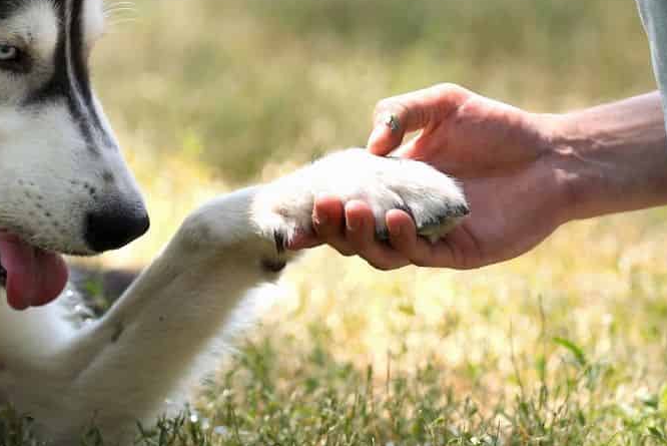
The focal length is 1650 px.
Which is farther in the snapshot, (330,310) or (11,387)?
(330,310)

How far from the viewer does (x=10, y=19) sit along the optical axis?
286cm

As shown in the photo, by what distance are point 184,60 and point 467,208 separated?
3.42 metres

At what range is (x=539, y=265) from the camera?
170 inches

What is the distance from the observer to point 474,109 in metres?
2.85

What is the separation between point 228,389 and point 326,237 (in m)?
0.79

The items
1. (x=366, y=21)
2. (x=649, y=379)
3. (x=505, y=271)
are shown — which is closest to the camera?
(x=649, y=379)

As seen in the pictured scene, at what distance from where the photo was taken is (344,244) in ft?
8.90

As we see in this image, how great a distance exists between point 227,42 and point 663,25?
151 inches

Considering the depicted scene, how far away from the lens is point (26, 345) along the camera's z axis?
317 cm

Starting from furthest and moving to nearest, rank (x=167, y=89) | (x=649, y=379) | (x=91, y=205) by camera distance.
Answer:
(x=167, y=89) → (x=649, y=379) → (x=91, y=205)

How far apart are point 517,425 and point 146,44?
3448 millimetres

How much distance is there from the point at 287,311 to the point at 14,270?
1.14 m

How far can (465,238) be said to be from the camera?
2806 millimetres

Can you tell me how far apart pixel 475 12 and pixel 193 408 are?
12.1ft

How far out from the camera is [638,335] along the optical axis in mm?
3763

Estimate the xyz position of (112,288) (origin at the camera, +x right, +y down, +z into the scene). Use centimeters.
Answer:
(-51, 15, 380)

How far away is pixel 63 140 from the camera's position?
2.84 metres

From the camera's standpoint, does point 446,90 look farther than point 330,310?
No

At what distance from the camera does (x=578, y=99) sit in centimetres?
571

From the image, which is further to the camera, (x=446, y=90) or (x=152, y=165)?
(x=152, y=165)

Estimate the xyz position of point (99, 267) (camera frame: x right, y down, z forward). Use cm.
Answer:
(-59, 11, 412)

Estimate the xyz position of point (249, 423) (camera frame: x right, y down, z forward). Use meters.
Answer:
(-0.16, 0.39, 3.19)
